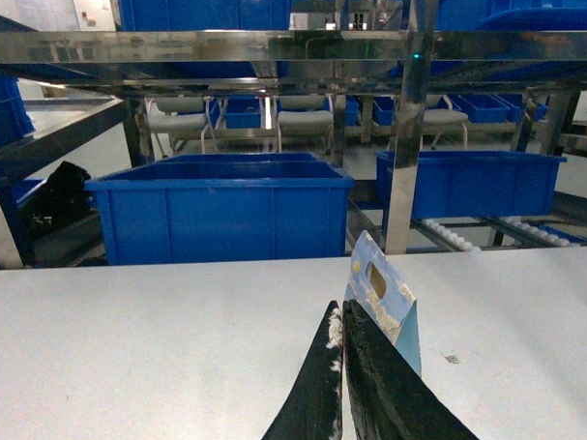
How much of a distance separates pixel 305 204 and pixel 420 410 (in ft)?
2.114

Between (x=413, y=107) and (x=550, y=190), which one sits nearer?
(x=413, y=107)

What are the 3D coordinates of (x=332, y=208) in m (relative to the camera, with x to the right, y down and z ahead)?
(0.071, -0.022, 0.712)

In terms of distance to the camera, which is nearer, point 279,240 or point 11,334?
point 11,334

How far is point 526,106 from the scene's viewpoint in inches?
49.27

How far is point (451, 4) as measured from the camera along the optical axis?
2.217ft

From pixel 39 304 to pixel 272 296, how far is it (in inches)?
13.21

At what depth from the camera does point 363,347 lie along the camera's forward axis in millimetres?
81

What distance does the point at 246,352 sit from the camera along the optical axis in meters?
0.475

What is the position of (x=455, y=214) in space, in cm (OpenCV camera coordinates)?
(46.4, -1.7, 109.8)

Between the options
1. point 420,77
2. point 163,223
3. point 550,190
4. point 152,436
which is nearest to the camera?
point 152,436

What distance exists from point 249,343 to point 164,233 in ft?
1.012

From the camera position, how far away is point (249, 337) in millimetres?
501

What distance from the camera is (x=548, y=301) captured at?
546mm

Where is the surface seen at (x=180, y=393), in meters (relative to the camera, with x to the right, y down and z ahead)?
(-0.122, 0.187, 0.421)

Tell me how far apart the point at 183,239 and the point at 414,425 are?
68.8 centimetres

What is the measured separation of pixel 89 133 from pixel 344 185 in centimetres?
73.0

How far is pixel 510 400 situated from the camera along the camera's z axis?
0.398 m

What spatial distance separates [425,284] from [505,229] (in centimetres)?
62.1

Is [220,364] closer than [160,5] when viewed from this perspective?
Yes

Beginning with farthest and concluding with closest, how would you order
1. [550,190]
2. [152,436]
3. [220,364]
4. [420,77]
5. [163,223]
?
[550,190] > [163,223] > [420,77] > [220,364] > [152,436]

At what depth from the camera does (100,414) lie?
399 millimetres

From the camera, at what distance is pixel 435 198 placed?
1.080 metres
